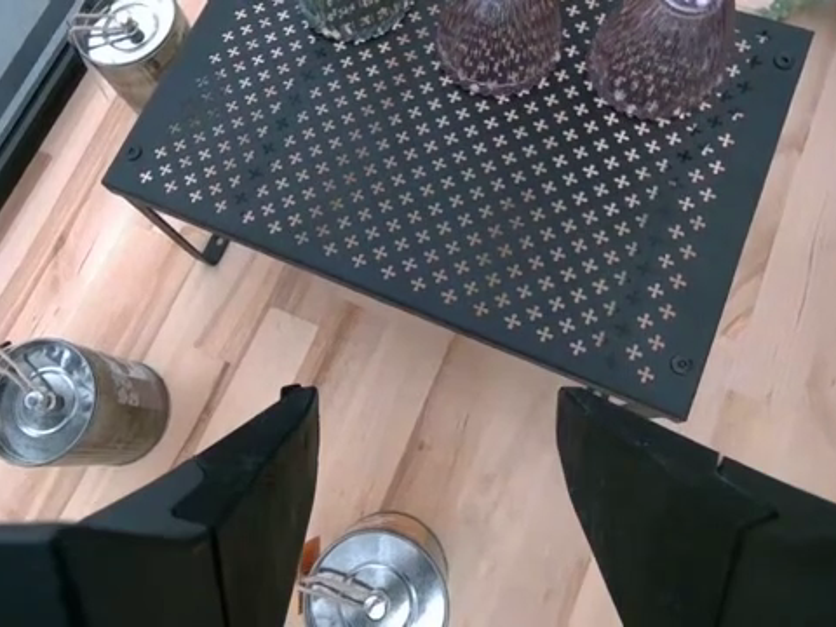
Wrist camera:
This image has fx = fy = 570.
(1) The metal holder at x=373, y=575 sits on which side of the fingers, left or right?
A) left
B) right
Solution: A)
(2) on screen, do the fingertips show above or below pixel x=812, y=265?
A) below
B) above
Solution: A)
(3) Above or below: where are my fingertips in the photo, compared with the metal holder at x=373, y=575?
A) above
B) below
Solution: A)
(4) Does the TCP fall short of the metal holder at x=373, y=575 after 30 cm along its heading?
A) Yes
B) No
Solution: B)
